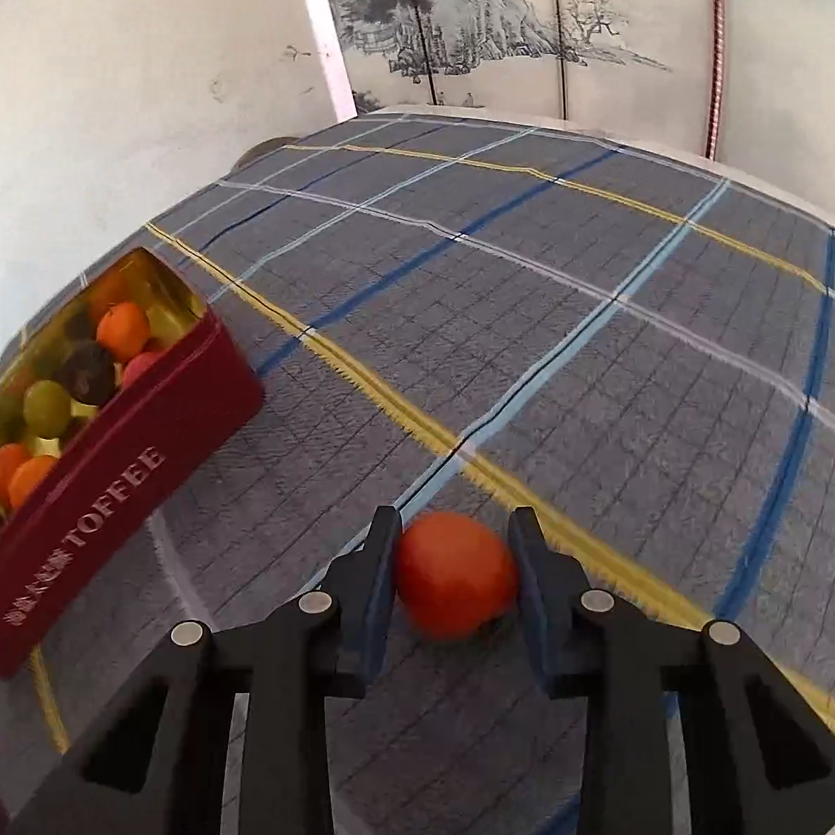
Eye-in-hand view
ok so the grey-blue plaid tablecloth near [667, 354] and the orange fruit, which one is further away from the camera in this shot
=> grey-blue plaid tablecloth
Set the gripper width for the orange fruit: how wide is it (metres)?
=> 0.029
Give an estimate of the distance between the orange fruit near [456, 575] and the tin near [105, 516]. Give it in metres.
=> 0.146
